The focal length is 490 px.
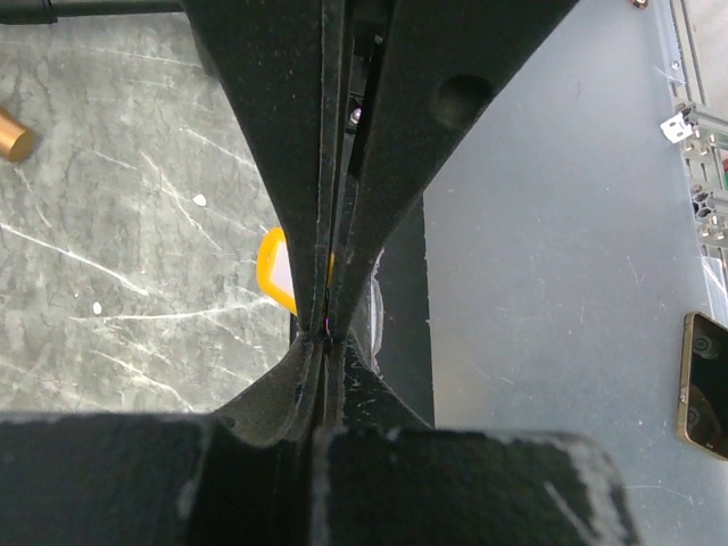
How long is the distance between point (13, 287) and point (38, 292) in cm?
1.5

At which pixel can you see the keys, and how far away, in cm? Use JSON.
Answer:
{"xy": [271, 271], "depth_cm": 15.0}

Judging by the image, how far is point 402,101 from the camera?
69 mm

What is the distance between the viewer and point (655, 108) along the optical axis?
24.95 inches

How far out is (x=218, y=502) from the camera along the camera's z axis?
0.128ft

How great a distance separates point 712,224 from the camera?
2.013ft

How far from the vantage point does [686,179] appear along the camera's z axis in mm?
625

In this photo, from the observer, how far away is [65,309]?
12.45 inches

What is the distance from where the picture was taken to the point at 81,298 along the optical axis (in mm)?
322

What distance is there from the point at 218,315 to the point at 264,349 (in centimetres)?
4.2

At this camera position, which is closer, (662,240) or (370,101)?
(370,101)

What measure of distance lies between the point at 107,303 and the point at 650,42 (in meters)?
0.734

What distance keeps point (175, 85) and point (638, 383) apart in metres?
0.516

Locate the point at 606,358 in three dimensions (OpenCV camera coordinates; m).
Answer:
(0.242, 0.086, 0.493)

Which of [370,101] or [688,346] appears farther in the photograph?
[688,346]

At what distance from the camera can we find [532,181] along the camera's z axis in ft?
1.674

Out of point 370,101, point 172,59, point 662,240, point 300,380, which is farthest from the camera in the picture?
point 662,240

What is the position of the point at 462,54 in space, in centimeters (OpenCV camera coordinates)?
(1.2, -2.7, 6.2)
